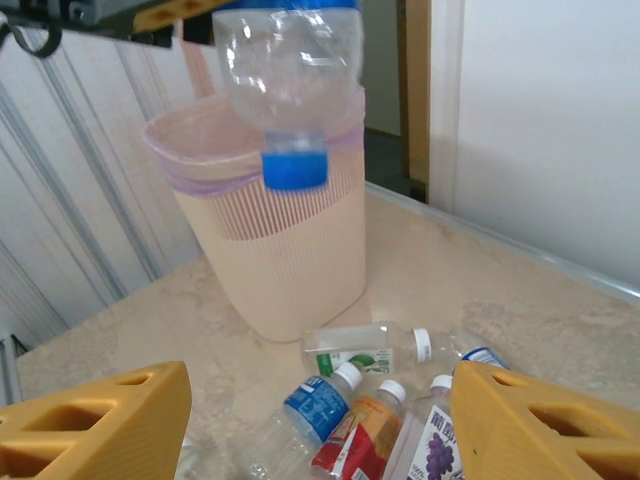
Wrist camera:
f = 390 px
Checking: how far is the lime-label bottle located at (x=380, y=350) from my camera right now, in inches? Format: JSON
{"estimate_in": 18.7}
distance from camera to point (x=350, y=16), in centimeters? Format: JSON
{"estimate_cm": 15.3}
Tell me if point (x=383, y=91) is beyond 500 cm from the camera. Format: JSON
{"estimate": false}
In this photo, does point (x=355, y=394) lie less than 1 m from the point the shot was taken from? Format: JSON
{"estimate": true}
